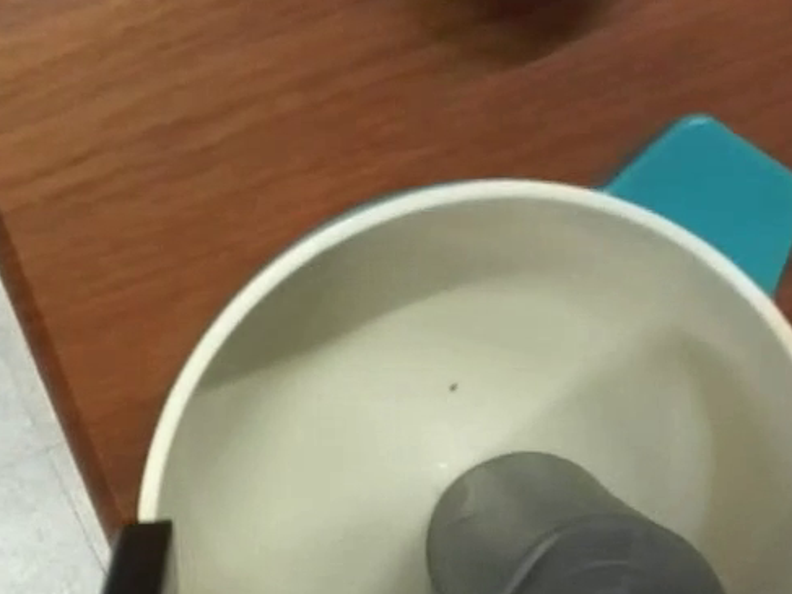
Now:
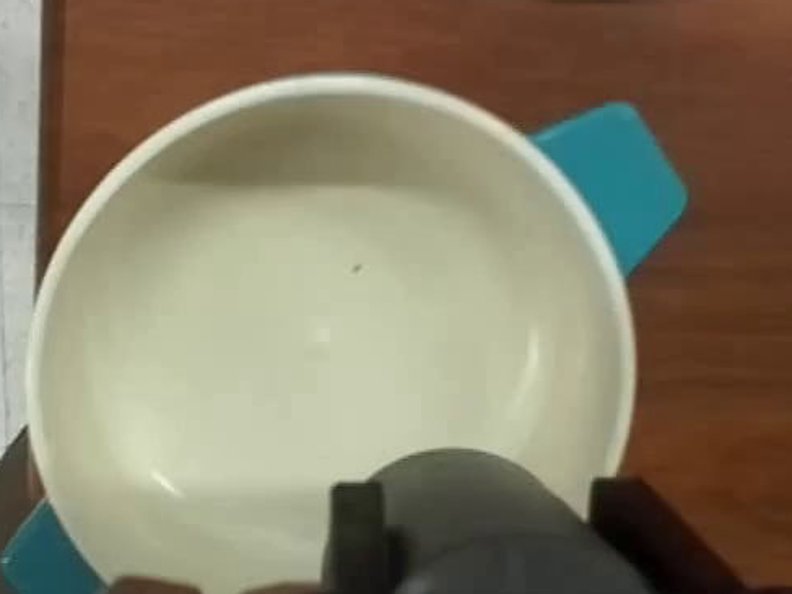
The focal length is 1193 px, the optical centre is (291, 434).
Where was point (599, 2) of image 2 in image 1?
[567, 41]
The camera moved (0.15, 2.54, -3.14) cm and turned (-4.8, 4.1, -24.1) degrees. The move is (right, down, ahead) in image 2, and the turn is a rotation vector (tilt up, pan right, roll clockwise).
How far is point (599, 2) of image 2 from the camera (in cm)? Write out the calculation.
Match in image 1: (567, 41)
Lens distortion: small
Corrected for the turn = (567, 41) rotated by (4.8, -4.1, 24.1) degrees = (644, 71)
Parallax in y = 71 - 2 = 69 px
Pixels from centre = 71 - 434 = -363 px
Depth = (focal length * move down - pixels from centre * move ahead) / parallax = (1193 * 2.54 - (-363) * (-3.14)) / 69 = (3030.22 - 1139.82) / 69 = 1890.4 / 69 = 27.4 cm
